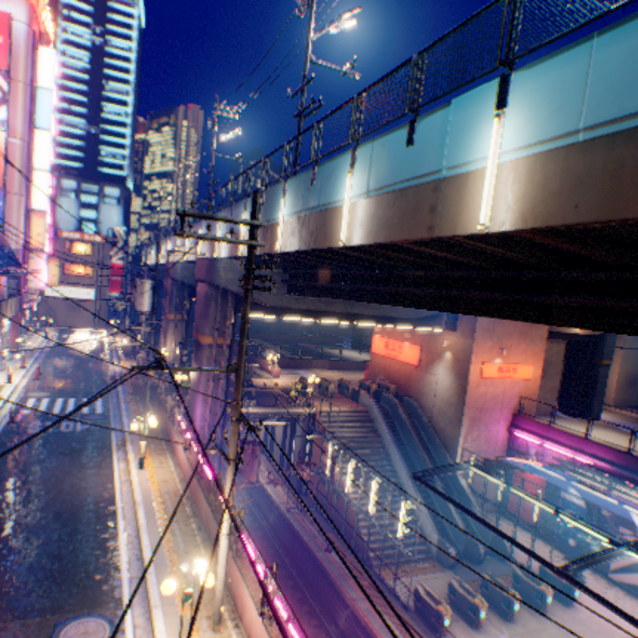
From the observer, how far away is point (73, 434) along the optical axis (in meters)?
22.7

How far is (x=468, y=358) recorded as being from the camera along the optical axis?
1239 inches

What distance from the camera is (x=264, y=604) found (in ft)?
31.5

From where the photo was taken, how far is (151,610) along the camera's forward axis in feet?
36.3

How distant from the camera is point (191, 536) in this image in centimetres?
1447

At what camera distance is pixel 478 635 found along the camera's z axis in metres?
20.4

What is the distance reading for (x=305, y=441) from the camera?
32388mm

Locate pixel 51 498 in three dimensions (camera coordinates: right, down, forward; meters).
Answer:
(-9.57, 6.41, 16.16)

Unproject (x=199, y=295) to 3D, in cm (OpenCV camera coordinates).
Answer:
(-683, -127, 2651)

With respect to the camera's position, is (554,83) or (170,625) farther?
(170,625)

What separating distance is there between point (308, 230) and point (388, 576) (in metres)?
18.7

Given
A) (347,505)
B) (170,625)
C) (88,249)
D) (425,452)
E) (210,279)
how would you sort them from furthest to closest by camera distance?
(88,249), (425,452), (347,505), (210,279), (170,625)

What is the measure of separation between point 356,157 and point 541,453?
26.1 meters

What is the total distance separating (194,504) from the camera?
54.3 feet

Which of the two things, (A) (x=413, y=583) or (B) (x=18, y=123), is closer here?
(A) (x=413, y=583)

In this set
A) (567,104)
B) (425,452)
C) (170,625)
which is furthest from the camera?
(425,452)

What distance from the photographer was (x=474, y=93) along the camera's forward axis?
8692 mm

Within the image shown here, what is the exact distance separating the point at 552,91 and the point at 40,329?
63.8 meters

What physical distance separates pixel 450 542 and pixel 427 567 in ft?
6.15

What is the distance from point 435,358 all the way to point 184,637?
26957 millimetres

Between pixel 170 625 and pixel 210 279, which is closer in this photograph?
pixel 170 625

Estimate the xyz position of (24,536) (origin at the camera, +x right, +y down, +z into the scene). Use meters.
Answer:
(-8.94, 6.61, 13.65)

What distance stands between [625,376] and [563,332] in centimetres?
1907
